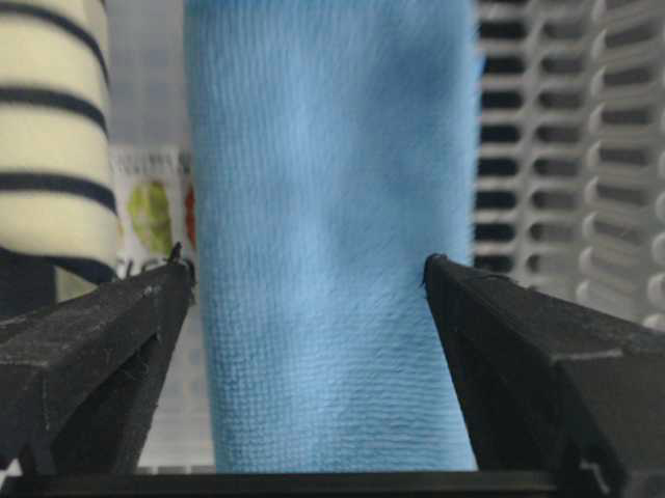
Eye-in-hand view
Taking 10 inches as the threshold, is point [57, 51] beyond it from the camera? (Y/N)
N
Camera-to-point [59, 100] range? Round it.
Measured from the camera, point [59, 100] is 6 inches away.
